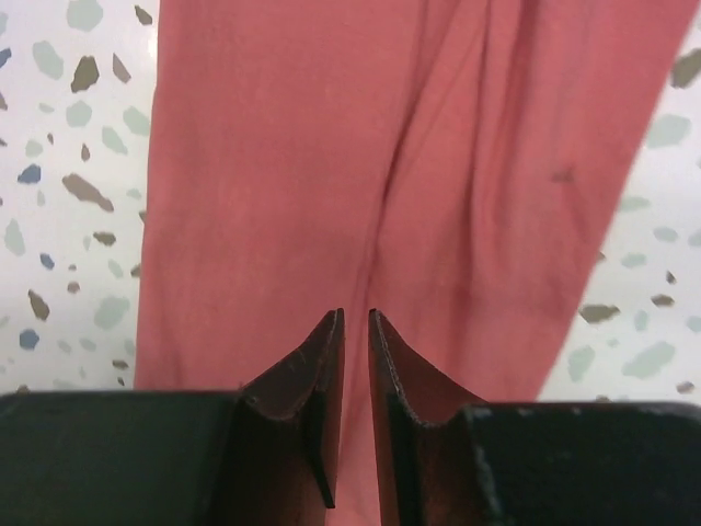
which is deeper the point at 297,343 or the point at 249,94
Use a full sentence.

Of the two, the point at 297,343 and the point at 249,94, the farther is the point at 297,343.

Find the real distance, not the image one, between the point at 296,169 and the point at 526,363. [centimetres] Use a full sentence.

From the point at 296,169 to the point at 526,363 it is 16.0cm.

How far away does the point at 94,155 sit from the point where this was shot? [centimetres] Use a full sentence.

The estimated depth of the point at 94,155 from the camera is 22.7cm.

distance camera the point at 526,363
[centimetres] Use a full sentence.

Relative to the camera, the point at 526,363 sits at a depth of 23.4cm.

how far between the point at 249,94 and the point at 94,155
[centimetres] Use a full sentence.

Going straight from the point at 249,94 to the point at 94,155 covers 9.2cm.

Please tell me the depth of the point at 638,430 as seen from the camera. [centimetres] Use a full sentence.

The point at 638,430 lies at roughly 3.2cm from the camera.

